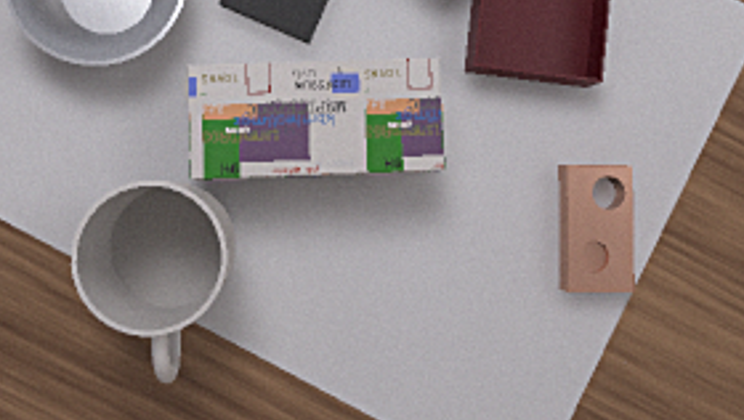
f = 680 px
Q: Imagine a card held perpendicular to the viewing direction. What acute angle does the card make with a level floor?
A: about 8°
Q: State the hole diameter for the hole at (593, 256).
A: about 0.022 meters
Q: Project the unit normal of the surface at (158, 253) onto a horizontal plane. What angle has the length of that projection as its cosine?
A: about 90°
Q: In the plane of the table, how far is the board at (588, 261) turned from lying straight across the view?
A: about 89°
